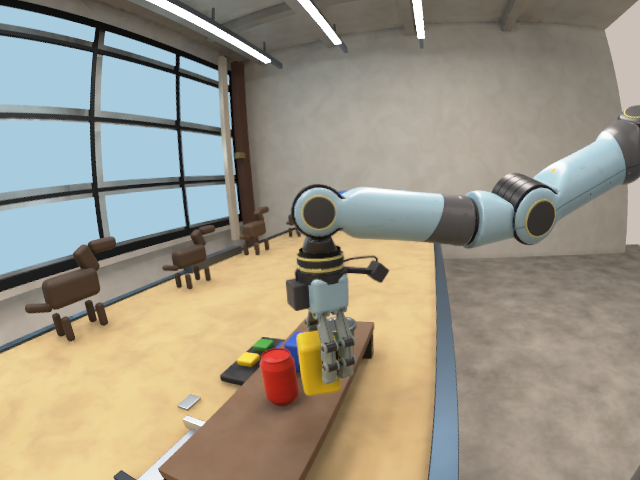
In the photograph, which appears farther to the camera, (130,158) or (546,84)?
(546,84)

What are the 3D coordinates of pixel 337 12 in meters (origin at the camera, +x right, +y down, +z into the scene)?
(0.267, -3.468, 4.031)

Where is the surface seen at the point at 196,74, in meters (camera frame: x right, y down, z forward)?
(-2.018, -2.704, 4.491)

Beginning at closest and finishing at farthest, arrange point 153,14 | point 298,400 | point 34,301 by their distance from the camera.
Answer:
point 298,400 → point 34,301 → point 153,14

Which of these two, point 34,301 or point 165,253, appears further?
point 165,253

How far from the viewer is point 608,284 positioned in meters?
2.851

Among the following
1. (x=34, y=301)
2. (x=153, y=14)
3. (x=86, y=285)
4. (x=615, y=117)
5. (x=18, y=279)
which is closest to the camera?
(x=86, y=285)

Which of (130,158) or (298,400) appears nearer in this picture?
(298,400)

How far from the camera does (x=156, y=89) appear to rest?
356.3 cm

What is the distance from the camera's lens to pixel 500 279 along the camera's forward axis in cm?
373.8

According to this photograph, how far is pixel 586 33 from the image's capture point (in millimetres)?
3369

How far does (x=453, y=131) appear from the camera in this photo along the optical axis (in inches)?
182.73

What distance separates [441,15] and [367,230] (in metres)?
5.451

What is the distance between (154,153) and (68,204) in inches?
55.90

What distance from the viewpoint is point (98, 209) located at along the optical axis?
2.856 m

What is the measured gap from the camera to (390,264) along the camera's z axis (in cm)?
175.8

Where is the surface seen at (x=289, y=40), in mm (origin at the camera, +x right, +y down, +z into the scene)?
(-543, -3550, 4928)

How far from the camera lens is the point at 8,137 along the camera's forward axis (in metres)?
1.790

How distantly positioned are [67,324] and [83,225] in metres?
2.343

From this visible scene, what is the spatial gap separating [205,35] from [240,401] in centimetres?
503.4

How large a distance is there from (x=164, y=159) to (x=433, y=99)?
4.170m

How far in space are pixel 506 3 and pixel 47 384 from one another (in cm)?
603.8

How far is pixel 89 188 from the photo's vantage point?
2872 mm
